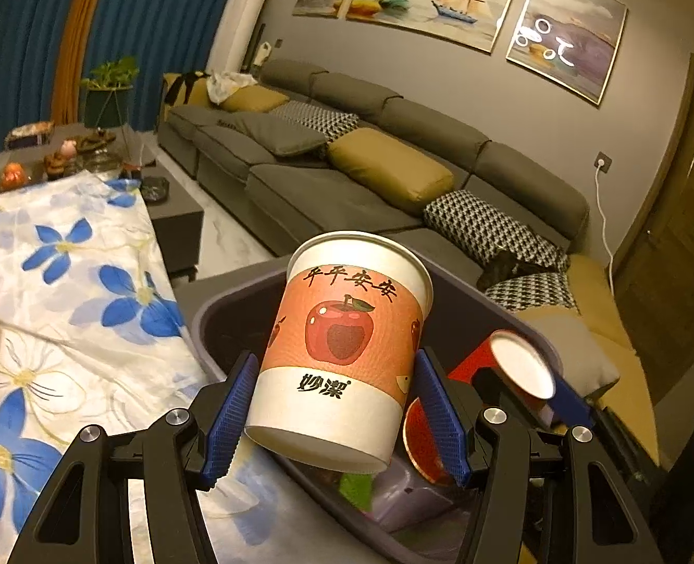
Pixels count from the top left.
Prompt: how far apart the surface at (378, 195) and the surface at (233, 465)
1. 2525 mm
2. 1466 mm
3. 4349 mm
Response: 2.

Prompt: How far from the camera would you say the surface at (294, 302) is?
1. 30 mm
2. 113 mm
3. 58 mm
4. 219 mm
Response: 2.

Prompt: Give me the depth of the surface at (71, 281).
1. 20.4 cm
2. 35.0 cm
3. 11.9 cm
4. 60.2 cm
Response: 1.

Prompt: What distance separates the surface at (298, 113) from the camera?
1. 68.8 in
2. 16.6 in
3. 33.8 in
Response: 1.

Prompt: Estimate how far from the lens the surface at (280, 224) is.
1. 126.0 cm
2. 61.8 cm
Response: 1.

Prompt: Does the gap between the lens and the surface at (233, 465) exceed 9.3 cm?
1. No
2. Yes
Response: 2.

